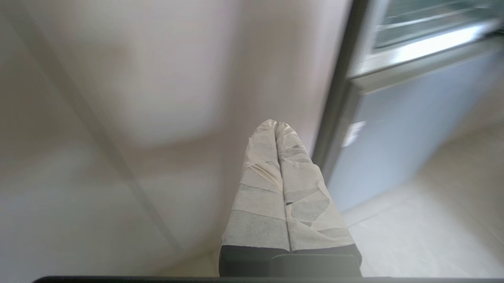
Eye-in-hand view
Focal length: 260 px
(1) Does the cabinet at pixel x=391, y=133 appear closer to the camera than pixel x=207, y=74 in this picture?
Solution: no
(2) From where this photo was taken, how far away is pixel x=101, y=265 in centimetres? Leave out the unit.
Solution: 80.6
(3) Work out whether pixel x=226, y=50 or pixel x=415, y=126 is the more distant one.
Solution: pixel x=415, y=126
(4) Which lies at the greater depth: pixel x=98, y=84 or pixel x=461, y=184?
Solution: pixel x=461, y=184
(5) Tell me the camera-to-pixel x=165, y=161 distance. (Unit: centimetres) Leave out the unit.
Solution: 59.5
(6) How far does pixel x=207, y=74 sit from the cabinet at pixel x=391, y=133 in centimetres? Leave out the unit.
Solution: 62.5
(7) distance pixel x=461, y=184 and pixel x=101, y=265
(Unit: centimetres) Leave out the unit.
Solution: 167.9
